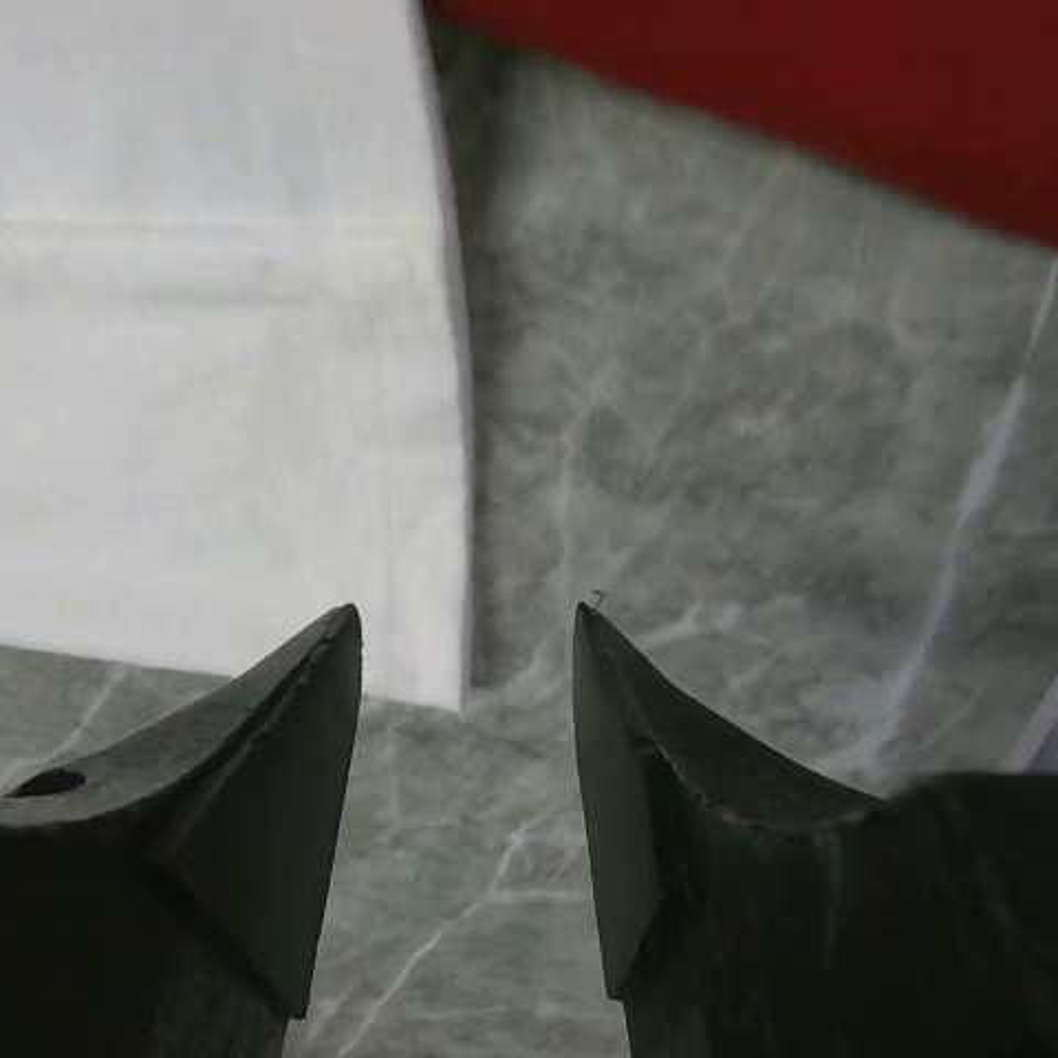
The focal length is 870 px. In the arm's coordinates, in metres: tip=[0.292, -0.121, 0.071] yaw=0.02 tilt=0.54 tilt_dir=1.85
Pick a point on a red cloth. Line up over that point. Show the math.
Red cloth: at (1028, 115)
Going straight down, the gripper lands at: (517, 507)
Offset right in the image ≈ 0.090 m
Offset up in the image ≈ 0.082 m
Image right, in the arm's axes = (cos(yaw), sin(yaw)) = (cos(0.02), sin(0.02)) = (1.000, 0.020)
Image up, in the arm's axes = (-sin(yaw), cos(yaw)) = (-0.020, 1.000)
Move = offset right × image right + offset up × image up = 0.090 × (1.000, 0.020) + 0.082 × (-0.020, 1.000) = (0.088, 0.084) m
New position = tip + move = (0.292, -0.121) + (0.088, 0.084) = (0.380, -0.037) m
Distance to move = √(0.088² + 0.084²) = 0.122 m
Lined up before moving (within 0.02 m)? 0.122 ≥ 0.02, so no
